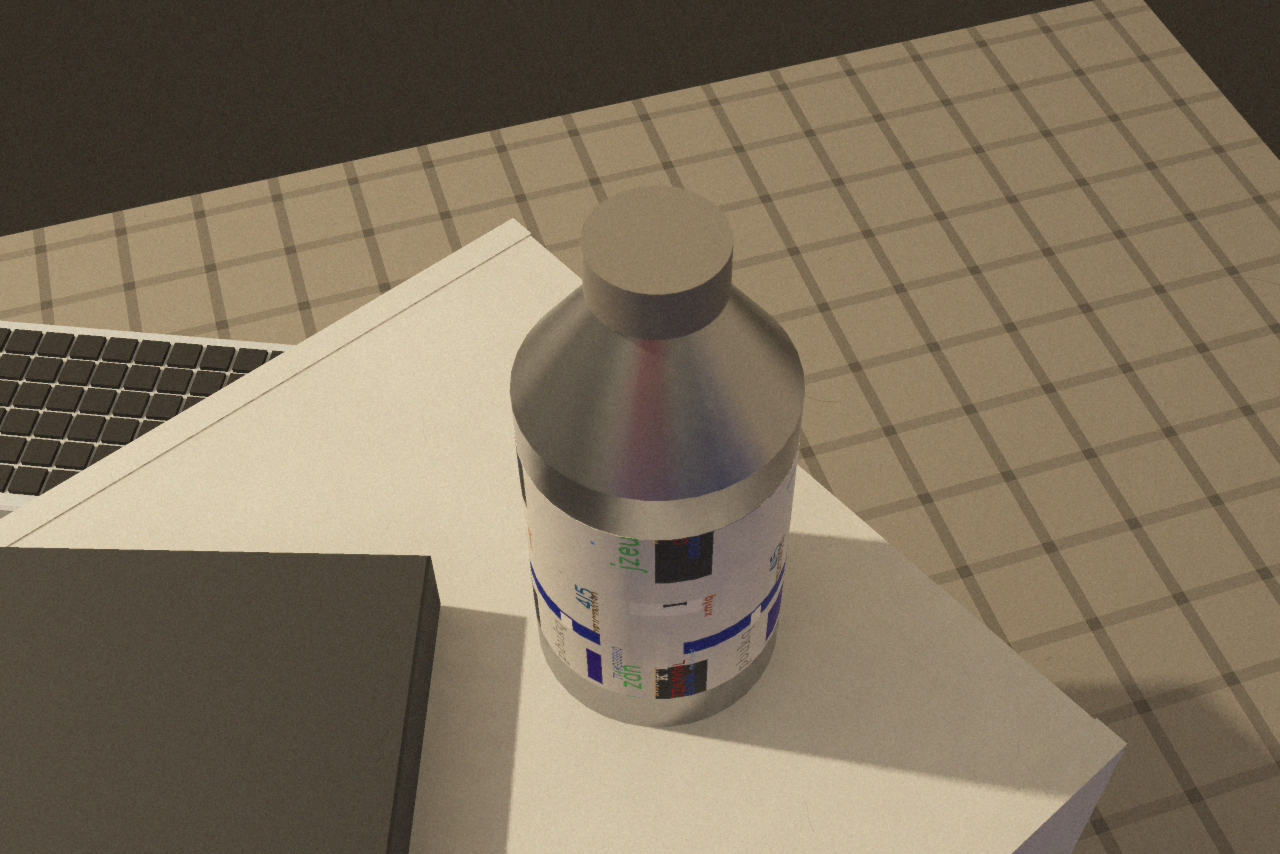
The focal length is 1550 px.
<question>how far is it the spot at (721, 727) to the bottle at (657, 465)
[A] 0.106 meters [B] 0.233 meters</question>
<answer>A</answer>
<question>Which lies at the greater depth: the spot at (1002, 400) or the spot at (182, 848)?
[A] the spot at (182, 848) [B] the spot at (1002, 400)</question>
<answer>B</answer>
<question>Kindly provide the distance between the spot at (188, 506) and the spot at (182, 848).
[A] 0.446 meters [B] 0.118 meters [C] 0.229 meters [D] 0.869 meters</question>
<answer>B</answer>
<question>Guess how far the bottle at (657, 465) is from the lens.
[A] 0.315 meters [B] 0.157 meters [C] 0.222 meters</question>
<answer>A</answer>
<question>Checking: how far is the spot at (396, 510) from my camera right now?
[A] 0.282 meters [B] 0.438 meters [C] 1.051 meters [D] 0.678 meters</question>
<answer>B</answer>
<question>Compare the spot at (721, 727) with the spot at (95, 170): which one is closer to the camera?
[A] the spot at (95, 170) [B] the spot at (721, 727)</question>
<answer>B</answer>
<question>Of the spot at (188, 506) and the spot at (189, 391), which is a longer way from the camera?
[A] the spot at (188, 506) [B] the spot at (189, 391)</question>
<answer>B</answer>
